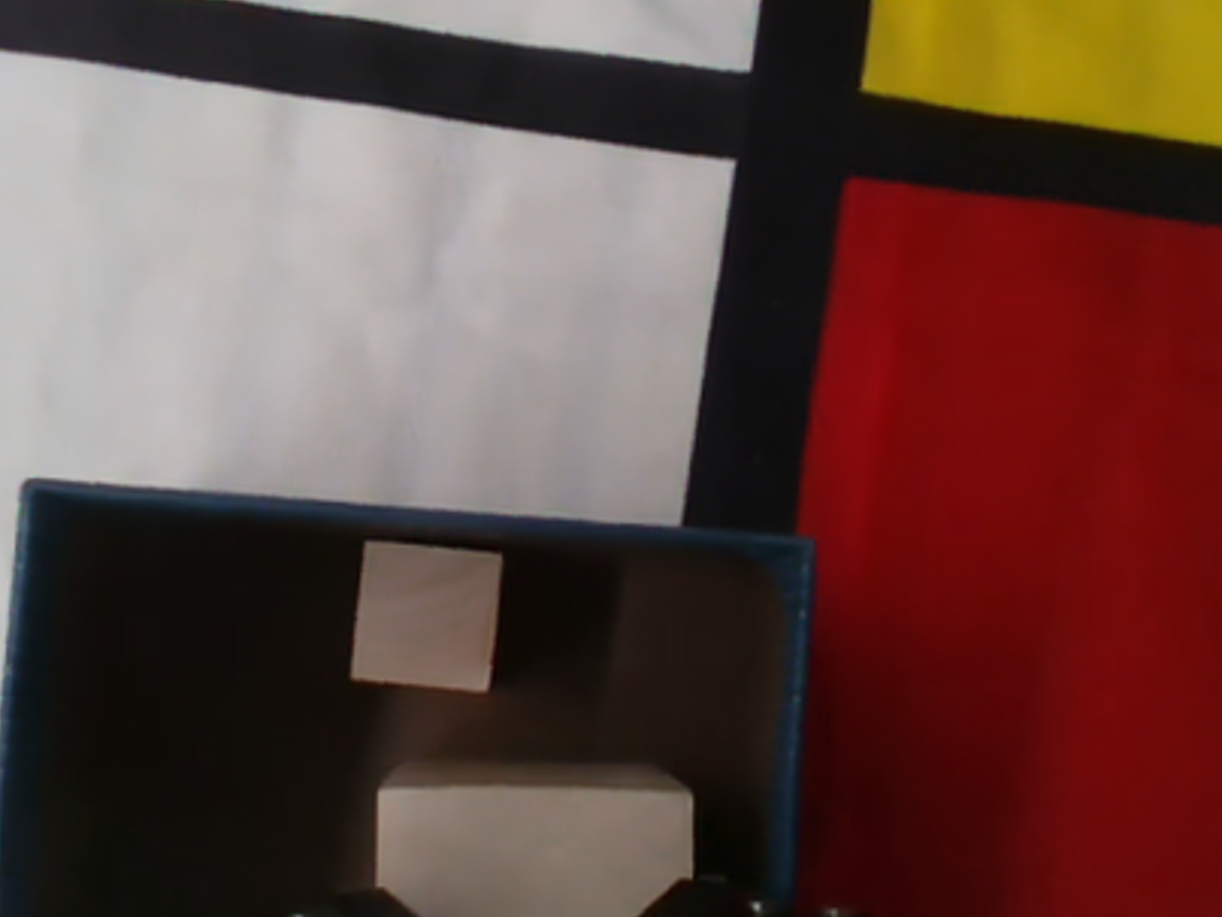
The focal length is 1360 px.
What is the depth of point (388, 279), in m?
0.326
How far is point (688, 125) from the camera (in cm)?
33.1
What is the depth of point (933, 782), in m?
0.321
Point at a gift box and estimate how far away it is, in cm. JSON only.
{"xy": [34, 782], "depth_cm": 25.6}
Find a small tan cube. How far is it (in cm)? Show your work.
Position in the image: (428, 621)
Edge pixels: (358, 610), (497, 624)
Span in the image = √((497 − 358)² + (624 − 610)²) = 140 px
True span ≈ 3.0 cm
Depth = focal length × true span / span in the image = 1360 × 3.0 / 140 = 29.1 cm
